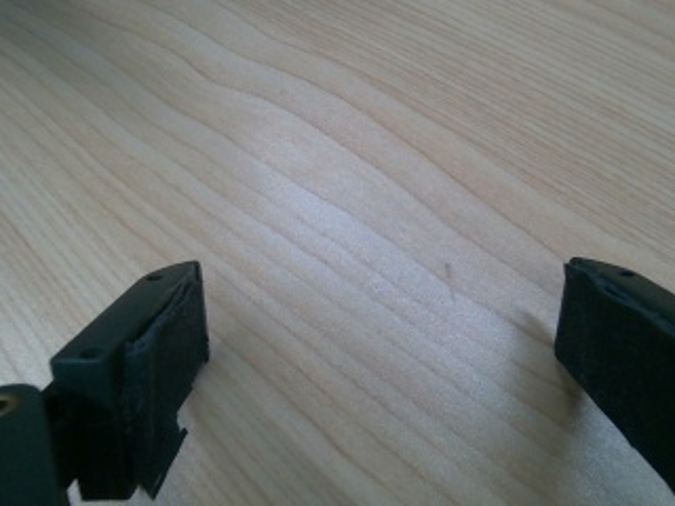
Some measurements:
Work out how far point 661,376 is from the camera's viewpoint. Use centimetres. Return JSON.
=> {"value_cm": 6.3}
Depth check: is point 353,43 in front of point 104,226 from the camera's point of view? Return JSON.
=> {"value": false}
Please report the distance between the lens and point 332,466. Use centimetres. Return JSON.
=> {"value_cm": 9.2}
